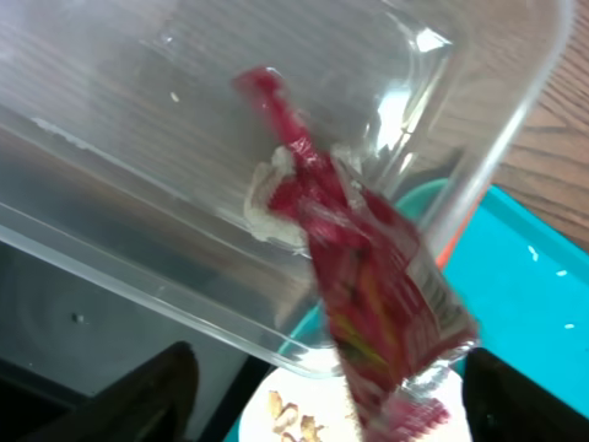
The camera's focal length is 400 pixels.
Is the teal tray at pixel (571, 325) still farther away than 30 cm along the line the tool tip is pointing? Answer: No
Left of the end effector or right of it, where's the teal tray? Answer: Right, judging by the image.
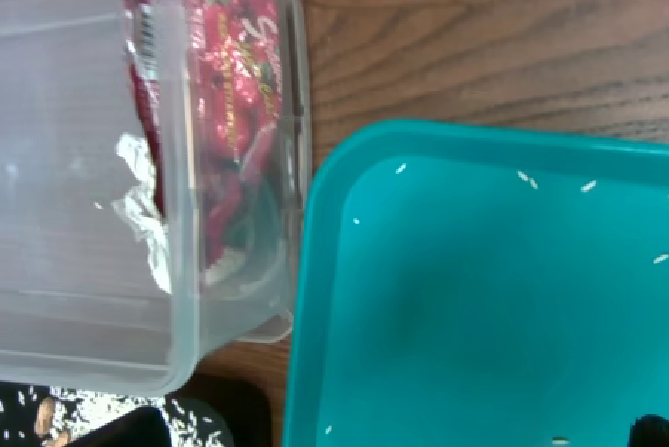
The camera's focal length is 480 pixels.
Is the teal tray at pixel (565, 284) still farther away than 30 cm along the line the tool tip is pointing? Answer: No
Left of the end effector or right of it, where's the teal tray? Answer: Right, judging by the image.
